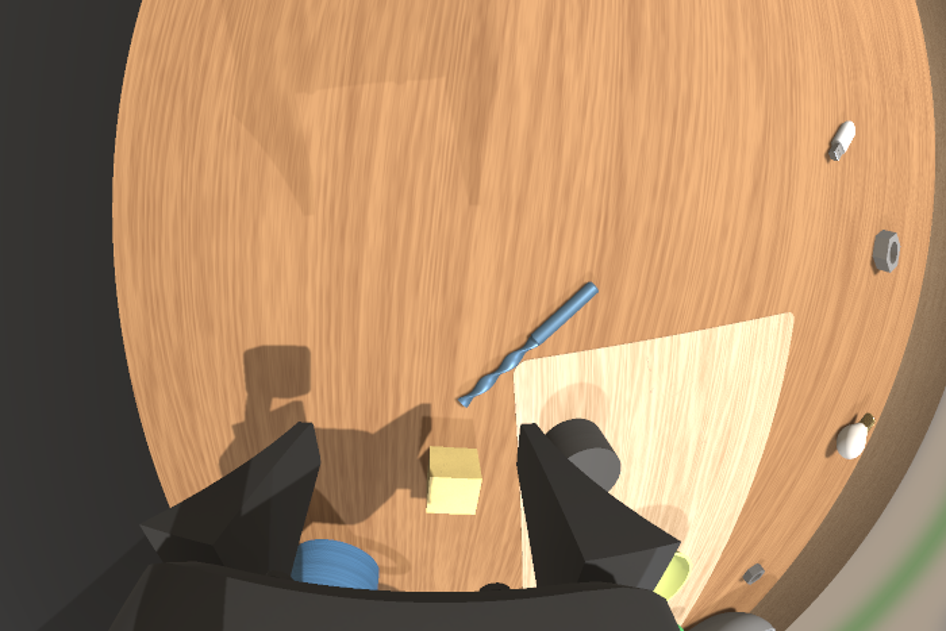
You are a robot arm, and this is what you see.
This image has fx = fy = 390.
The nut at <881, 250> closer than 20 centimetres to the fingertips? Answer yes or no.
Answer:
no
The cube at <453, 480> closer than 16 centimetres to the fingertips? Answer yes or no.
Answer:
yes
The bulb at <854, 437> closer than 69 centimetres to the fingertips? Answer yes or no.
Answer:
yes
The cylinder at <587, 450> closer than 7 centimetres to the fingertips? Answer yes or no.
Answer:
no
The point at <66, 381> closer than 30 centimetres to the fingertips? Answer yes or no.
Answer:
no
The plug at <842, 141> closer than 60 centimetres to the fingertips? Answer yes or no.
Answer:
yes
